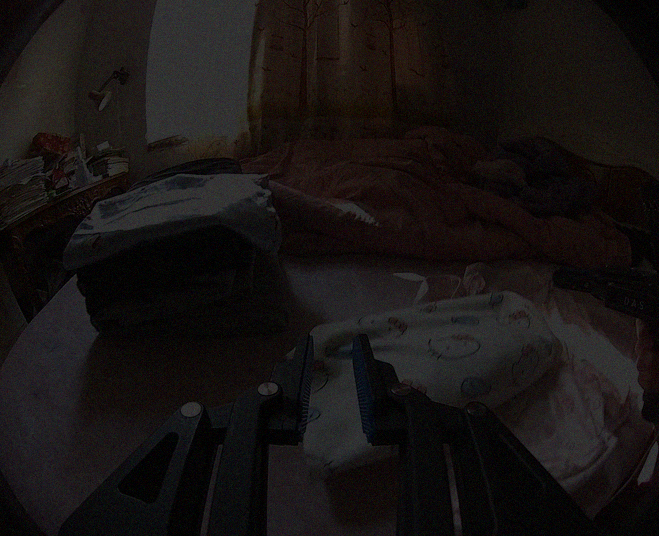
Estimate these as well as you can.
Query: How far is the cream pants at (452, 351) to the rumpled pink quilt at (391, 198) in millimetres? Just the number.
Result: 364
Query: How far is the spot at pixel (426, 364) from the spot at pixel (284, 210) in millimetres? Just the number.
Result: 390
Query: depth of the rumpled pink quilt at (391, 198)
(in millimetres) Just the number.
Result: 477
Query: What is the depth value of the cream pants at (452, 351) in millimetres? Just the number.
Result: 185
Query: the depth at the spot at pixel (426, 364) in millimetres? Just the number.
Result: 176
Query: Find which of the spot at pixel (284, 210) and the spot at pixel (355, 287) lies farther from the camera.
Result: spot at pixel (284, 210)
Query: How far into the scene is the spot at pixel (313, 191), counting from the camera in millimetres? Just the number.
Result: 669
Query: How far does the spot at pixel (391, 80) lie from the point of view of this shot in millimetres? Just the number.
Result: 1028
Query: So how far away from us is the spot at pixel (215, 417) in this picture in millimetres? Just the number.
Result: 65
